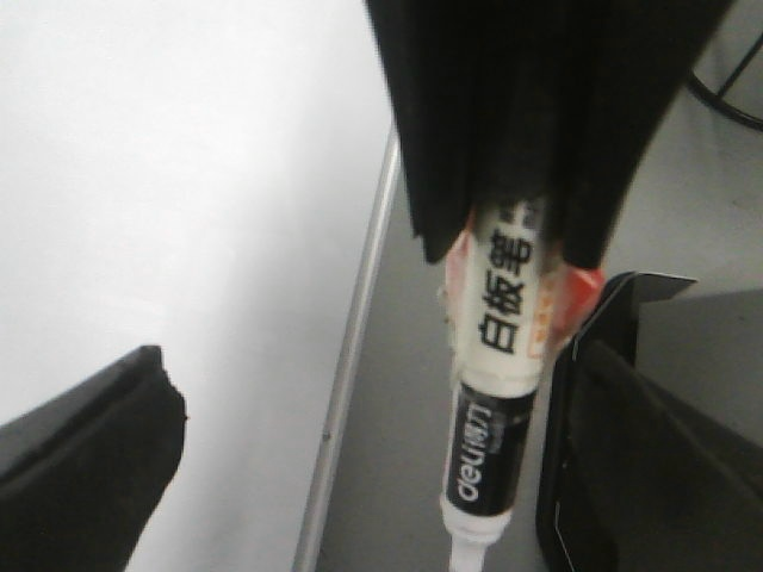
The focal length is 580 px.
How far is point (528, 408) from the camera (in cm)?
10.0
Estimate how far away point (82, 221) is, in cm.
26.7
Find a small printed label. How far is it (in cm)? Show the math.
Position in the image: (491, 423)
Edges: (452, 444), (521, 457)
Apparent size = √((521 - 452)² + (457 - 444)²) = 70 px
True size ≈ 1.3 cm
Depth = focal length · true size / apparent size = 580 · 1.3 / 70 = 10.8 cm
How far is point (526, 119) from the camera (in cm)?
7.4
